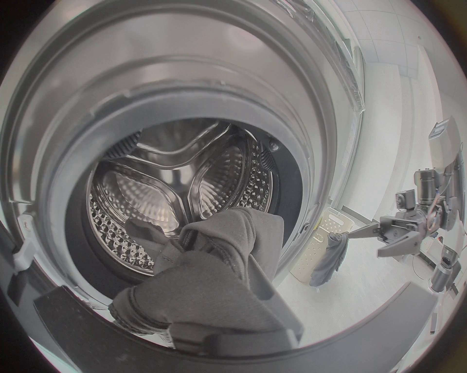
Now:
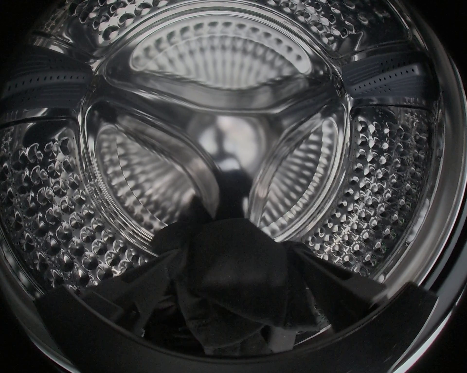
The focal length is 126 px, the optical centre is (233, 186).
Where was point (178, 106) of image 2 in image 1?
[152, 164]
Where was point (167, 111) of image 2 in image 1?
[147, 167]
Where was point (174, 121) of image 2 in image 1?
[152, 172]
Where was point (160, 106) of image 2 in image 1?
[143, 165]
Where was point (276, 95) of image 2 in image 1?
[196, 149]
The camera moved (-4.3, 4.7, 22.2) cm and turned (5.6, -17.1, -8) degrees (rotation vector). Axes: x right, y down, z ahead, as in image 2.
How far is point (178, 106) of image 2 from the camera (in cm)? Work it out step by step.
Match in image 1: (152, 164)
Lens distortion: too large to triangulate
Depth by eye ≈ 12.9 cm
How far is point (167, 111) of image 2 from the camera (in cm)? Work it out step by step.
Match in image 1: (147, 167)
Lens distortion: too large to triangulate
Depth by eye ≈ 12.8 cm
